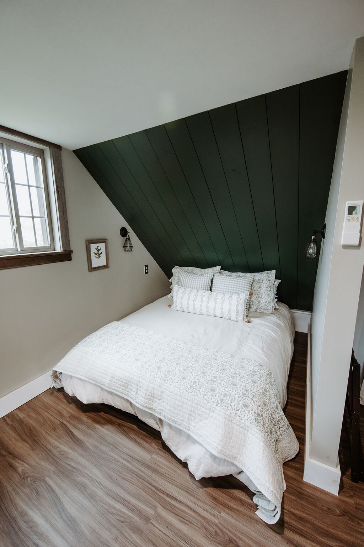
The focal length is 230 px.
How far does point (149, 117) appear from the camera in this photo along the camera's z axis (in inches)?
60.9

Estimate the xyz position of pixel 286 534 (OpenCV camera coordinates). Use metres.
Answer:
(0.47, 1.18, 1.03)

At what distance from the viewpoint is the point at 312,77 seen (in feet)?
3.87

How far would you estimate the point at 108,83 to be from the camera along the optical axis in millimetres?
1194

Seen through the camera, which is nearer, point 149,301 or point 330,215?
point 330,215

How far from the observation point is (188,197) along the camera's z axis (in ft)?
6.96

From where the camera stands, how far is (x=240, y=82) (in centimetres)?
120

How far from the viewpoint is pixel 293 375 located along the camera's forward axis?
214cm

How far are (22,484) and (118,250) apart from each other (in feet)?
6.64

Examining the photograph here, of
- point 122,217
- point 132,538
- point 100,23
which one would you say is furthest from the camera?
point 122,217

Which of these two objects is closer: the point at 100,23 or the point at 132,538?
the point at 100,23

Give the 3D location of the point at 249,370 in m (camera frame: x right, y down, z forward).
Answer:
(0.41, 0.60, 1.40)

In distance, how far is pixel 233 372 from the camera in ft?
4.51

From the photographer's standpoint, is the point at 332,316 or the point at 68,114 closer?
the point at 332,316

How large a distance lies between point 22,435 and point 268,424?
165 centimetres

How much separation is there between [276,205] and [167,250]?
58.0 inches

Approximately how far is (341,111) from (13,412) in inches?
120

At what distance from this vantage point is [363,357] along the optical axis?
1767 mm

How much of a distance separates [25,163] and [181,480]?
8.21 ft

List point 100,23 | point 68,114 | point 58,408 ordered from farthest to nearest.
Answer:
point 58,408
point 68,114
point 100,23

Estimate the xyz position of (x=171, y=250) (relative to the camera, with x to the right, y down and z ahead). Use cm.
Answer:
(-13, -29, 295)

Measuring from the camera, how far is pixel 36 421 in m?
1.69

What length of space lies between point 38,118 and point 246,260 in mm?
2194
